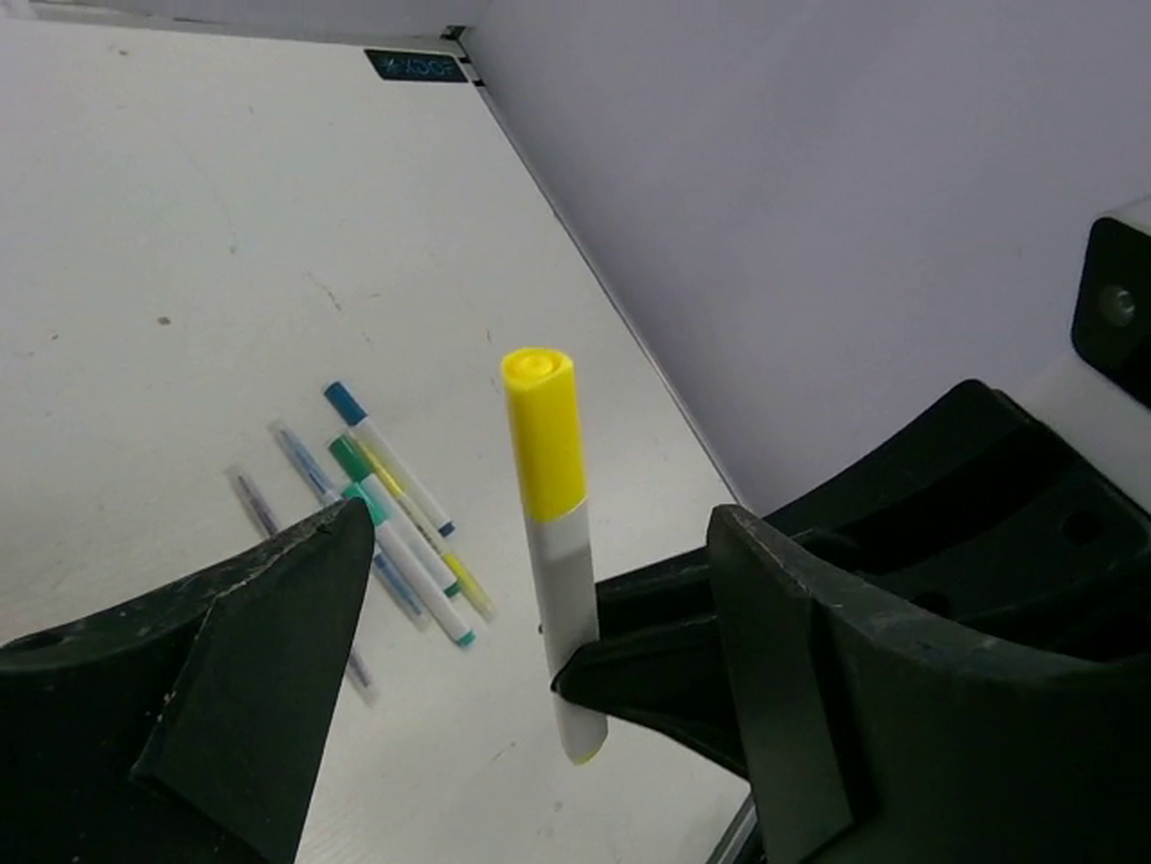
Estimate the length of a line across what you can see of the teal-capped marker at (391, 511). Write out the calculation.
True size: about 12.3 cm
Edges: (336, 439), (455, 595)
Apparent size = sqrt((455 - 336)^2 + (595 - 439)^2) = 196 px
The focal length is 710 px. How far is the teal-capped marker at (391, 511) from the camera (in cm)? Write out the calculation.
Distance = focal length * true size / apparent size = 710 * 12.3 / 196 = 44.6 cm
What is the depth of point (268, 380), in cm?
43.4
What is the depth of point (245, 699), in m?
0.093
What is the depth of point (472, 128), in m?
0.660
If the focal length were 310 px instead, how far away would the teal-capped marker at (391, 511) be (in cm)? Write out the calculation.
Distance = focal length * true size / apparent size = 310 * 12.3 / 196 = 19.5 cm
